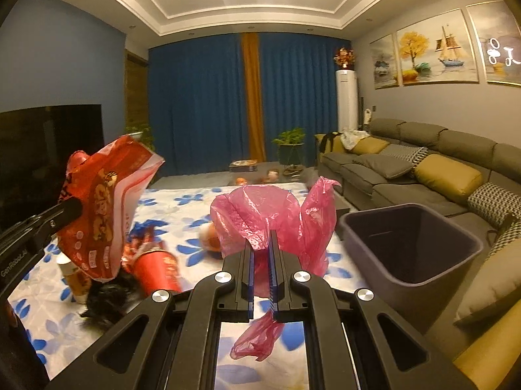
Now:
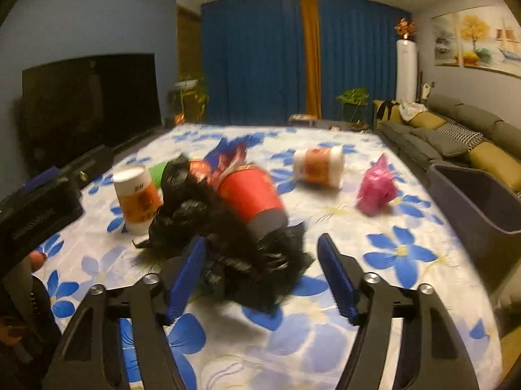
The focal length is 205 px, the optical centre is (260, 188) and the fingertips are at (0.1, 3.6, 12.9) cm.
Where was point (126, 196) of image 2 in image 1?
[68, 275]
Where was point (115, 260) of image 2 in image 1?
[69, 324]
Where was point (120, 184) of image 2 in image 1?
[61, 265]
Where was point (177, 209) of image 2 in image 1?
[100, 290]
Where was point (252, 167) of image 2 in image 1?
[157, 249]
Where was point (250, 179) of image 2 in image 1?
[153, 262]
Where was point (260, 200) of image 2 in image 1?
[158, 282]
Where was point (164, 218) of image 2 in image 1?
[92, 297]
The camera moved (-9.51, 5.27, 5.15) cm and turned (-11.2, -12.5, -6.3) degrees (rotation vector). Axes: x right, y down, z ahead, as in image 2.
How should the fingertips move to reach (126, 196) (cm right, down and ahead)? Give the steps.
In image 1: (68, 275)
Lens distortion: too large to triangulate
Depth by eye ≈ 23.6 cm
Right of the camera ≈ -18.2 cm
Down from the camera ≈ 1.0 cm
From the fingertips = (right, down, depth) - fingertips = (-18.2, 1.0, 23.6) - (0.1, 3.6, 12.9) = (-18.3, -2.6, 10.7) cm
Between the fingers? no
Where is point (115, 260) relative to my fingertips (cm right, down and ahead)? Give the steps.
In image 1: (69, 324)
Lens distortion: too large to triangulate
Depth by eye ≈ 20.0 cm
Right of the camera ≈ -18.4 cm
Down from the camera ≈ 9.1 cm
From the fingertips = (right, down, depth) - fingertips = (-18.4, 9.1, 20.0) - (0.1, 3.6, 12.9) = (-18.5, 5.5, 7.1) cm
Between the fingers? no
